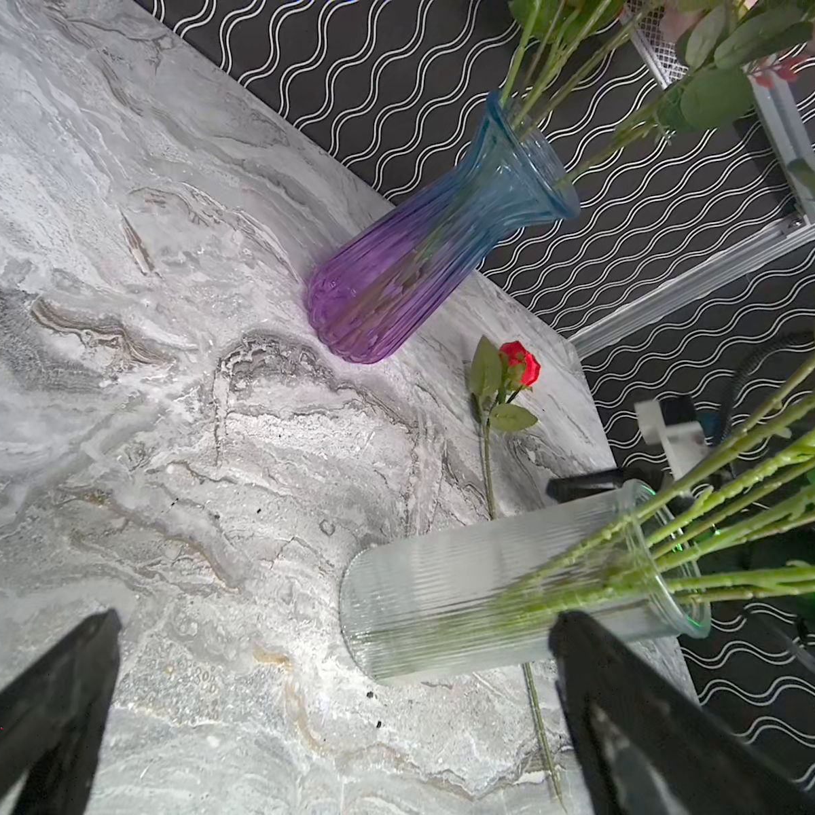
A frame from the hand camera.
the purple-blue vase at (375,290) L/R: Right
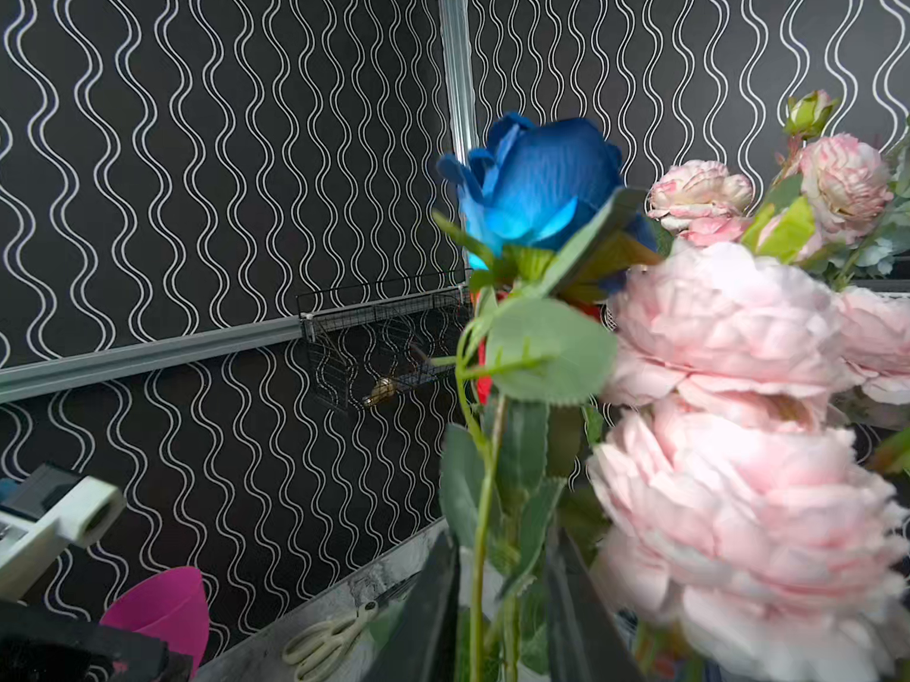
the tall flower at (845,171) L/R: Right
